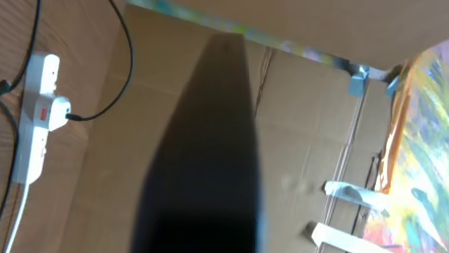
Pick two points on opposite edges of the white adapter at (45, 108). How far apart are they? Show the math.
Real size ≈ 20.4 cm
Endpoints: (36, 179), (53, 54)
Apparent size = √((53 - 36)² + (179 - 54)²) = 126 px
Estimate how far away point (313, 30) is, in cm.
83.9
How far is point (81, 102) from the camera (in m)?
0.773
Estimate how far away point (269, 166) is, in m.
0.983
